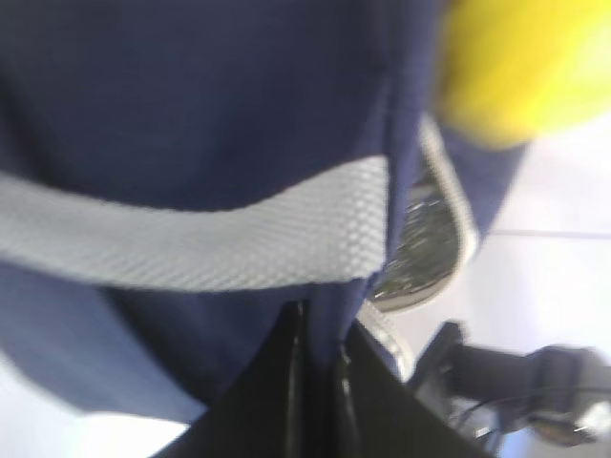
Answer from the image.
I want to know how far point (x=442, y=329) is from the camera.
Answer: 63.7 cm
Which has the lower depth value, point (x=591, y=152) or point (x=349, y=443)?
Answer: point (x=349, y=443)
Q: distance between point (x=561, y=224) and point (x=325, y=370)?
Answer: 77.7 cm
For point (x=561, y=224) and point (x=325, y=370), which is farther from the camera?
Answer: point (x=561, y=224)
What's the depth of point (x=541, y=290) in this frame?
Answer: 80.4 cm
Estimate the camera's range to point (x=214, y=419).
Answer: 7.0 cm
Judging from the image, how far is point (x=214, y=419) from point (x=349, y=443)?
Answer: 2.0 cm
